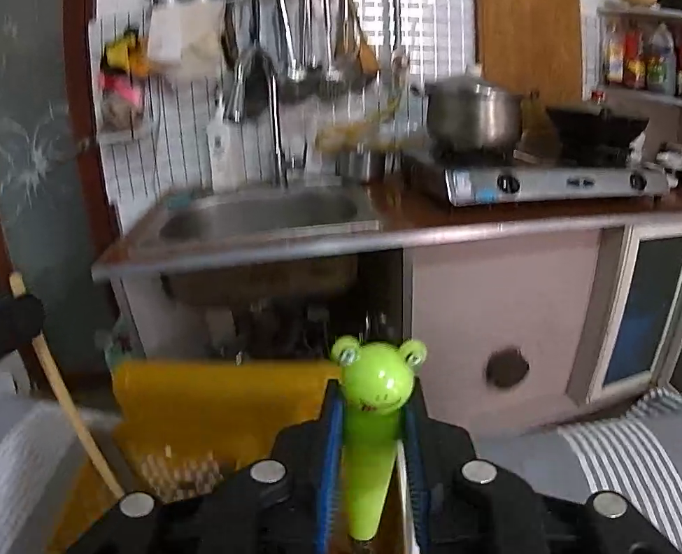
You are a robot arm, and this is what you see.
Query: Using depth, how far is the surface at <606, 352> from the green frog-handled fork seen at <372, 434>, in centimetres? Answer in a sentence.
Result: The estimated distance from the green frog-handled fork seen at <372, 434> to the surface at <606, 352> is 122.8 centimetres.
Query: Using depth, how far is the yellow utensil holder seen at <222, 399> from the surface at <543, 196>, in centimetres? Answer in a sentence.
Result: The estimated distance from the surface at <543, 196> to the yellow utensil holder seen at <222, 399> is 90.7 centimetres.
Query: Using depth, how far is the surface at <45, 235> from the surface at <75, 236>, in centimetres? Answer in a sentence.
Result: The estimated distance from the surface at <75, 236> to the surface at <45, 235> is 13.9 centimetres.
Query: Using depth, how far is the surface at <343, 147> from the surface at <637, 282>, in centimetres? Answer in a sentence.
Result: The estimated distance from the surface at <637, 282> to the surface at <343, 147> is 93.3 centimetres.
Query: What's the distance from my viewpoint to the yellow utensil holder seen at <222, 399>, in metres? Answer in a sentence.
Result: The yellow utensil holder seen at <222, 399> sits 0.173 metres from the camera.
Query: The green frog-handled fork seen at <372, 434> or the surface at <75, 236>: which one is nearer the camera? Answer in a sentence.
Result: Weighing the green frog-handled fork seen at <372, 434> against the surface at <75, 236> for camera distance, the nearer is the green frog-handled fork seen at <372, 434>.
